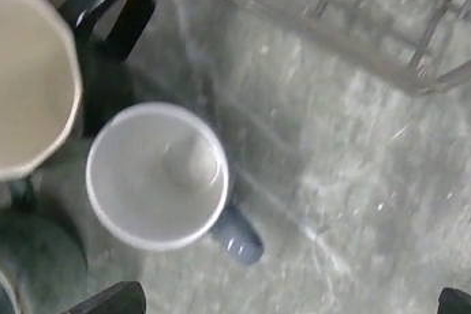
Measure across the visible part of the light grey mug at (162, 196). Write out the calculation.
Physical span ~ 6.9 cm
Endpoints: (101, 222), (230, 169)
Apparent span = sqrt((230 - 101)**2 + (222 - 169)**2) = 139 px
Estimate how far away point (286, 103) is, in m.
0.33
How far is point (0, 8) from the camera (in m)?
0.23
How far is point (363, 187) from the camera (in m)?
0.34
